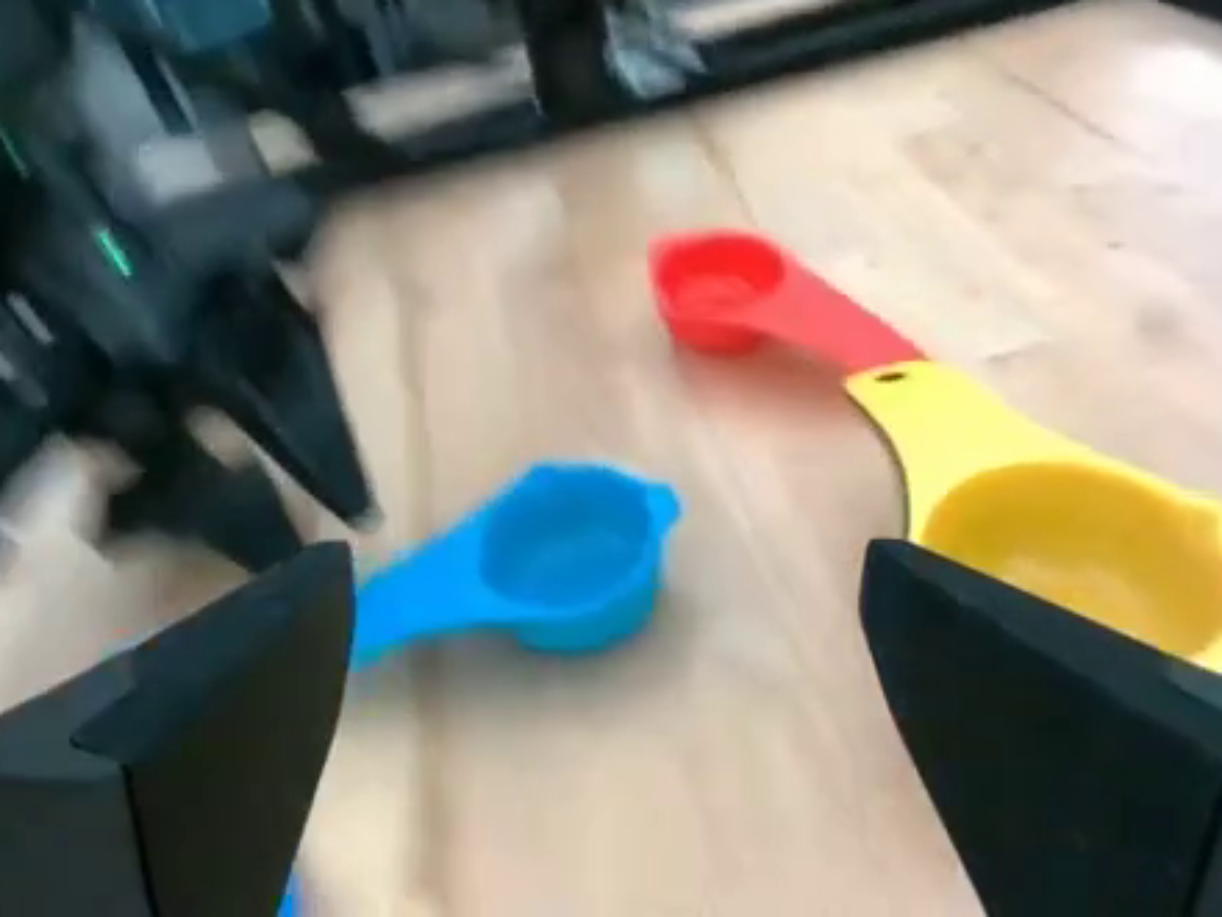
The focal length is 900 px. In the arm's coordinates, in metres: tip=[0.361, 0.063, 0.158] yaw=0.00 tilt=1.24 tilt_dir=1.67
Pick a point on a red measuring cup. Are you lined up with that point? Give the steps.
Red measuring cup: at (740, 295)
Going straight down, the gripper lands: below the image
Offset right in the image ≈ 0.050 m
Offset up in the image ≈ 0.271 m
Image right, in the arm's axes = (cos(yaw), sin(yaw)) = (cos(0.00), sin(0.00)) = (1.000, 0.000)
Image up, in the arm's axes = (-sin(yaw), cos(yaw)) = (0.000, 1.000)
Move = offset right * image right + offset up * image up = 0.050 * (1.000, 0.000) + 0.271 * (0.000, 1.000) = (0.050, 0.271) m
New position = tip + move = (0.361, 0.063) + (0.050, 0.271) = (0.411, 0.334) m
Length of the move = sqrt(0.050^2 + 0.271^2) = 0.276 m
Lined up (within 0.02 m)? 0.276 >= 0.02, so no
